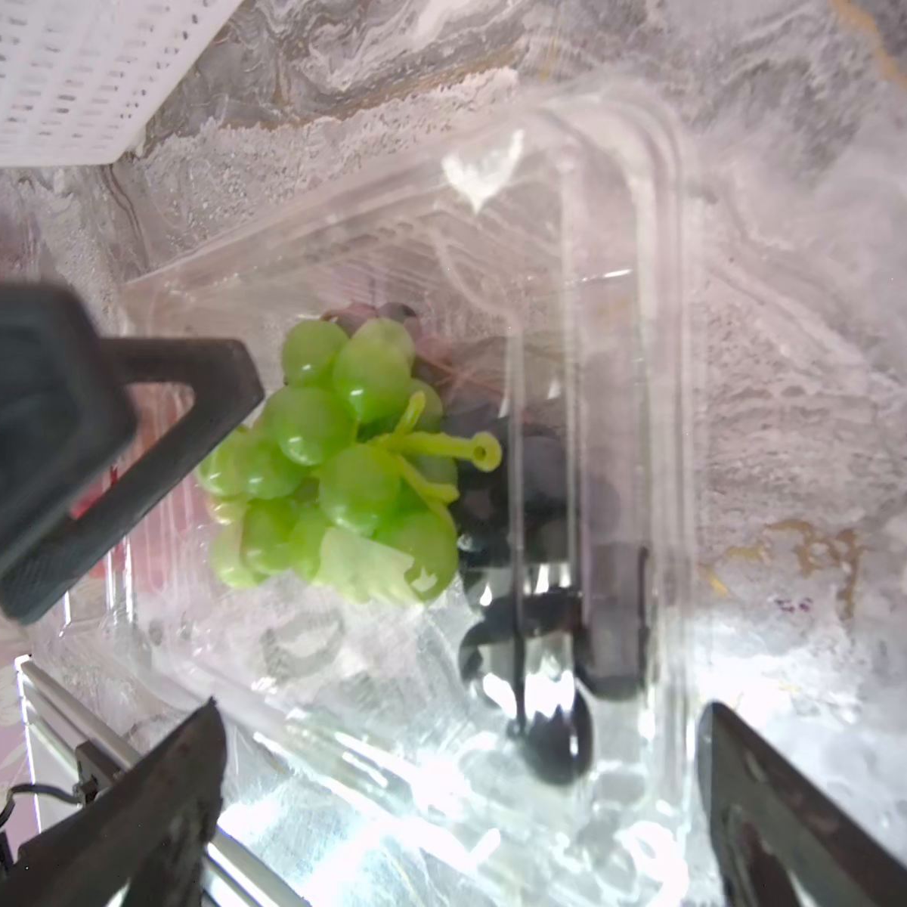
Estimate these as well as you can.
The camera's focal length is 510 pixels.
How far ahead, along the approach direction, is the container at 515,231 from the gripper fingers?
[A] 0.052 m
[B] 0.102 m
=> B
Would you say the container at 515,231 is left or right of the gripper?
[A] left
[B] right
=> B
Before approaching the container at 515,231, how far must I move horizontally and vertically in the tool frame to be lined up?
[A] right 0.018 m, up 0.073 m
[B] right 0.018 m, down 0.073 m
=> A
